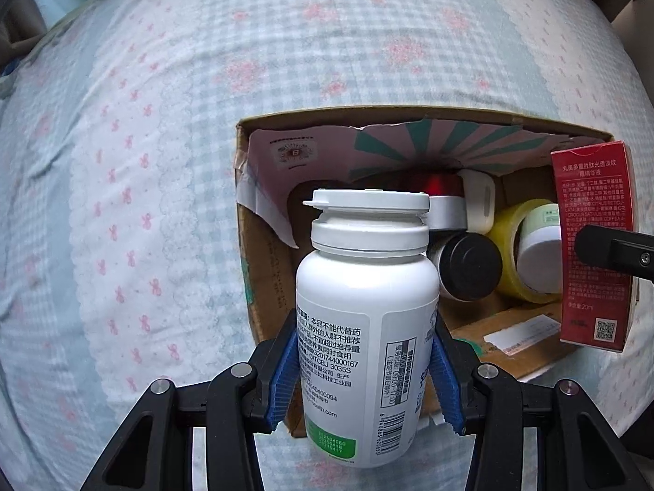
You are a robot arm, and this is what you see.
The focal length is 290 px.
Reading the scene right to left like a line of text, which comes first, the white pill bottle @ (365, 323) or the black-lidded jar? the black-lidded jar
On the horizontal interval spanning the centers of the white pill bottle @ (365, 323) and the black-lidded jar, which end, right or left, is the black-lidded jar at? right
Would it be correct to say the white pill bottle @ (365, 323) sits farther from the lens than the black-lidded jar? no
